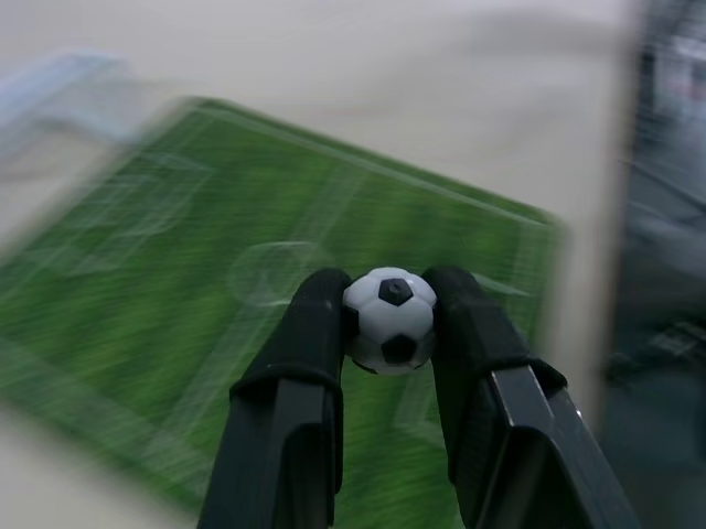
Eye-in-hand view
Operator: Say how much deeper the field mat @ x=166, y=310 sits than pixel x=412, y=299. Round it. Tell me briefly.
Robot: 0.11 m behind.
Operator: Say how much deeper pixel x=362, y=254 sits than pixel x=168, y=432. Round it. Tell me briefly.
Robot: 0.05 m behind.
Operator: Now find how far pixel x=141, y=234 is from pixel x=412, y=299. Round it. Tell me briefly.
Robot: I'd say 0.18 m.
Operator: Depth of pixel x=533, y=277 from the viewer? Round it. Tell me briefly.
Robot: Approximately 0.21 m.
